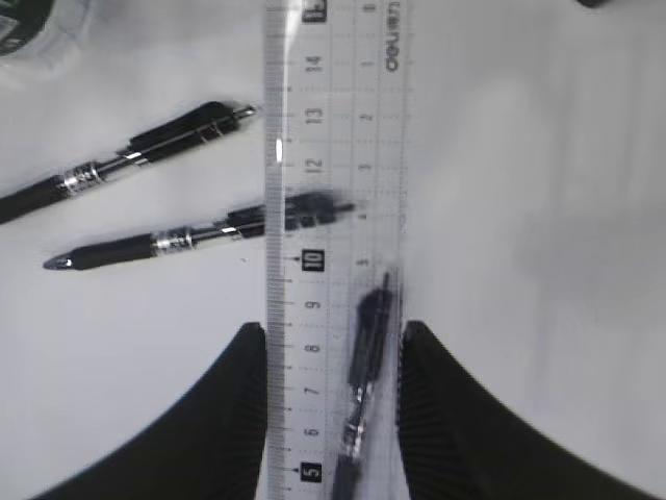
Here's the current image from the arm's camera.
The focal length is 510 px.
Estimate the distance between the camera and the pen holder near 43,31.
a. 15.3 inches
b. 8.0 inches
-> b
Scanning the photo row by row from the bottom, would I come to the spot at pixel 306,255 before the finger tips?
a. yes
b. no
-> b
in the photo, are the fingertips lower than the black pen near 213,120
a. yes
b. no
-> a
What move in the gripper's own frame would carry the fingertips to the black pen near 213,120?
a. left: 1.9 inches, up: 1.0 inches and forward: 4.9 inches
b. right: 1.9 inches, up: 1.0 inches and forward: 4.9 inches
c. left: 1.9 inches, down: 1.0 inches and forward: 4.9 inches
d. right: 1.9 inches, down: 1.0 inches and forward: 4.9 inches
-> a
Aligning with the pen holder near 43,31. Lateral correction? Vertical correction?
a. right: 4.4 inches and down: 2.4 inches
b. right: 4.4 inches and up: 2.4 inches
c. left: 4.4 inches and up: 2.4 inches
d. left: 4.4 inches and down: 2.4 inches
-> c
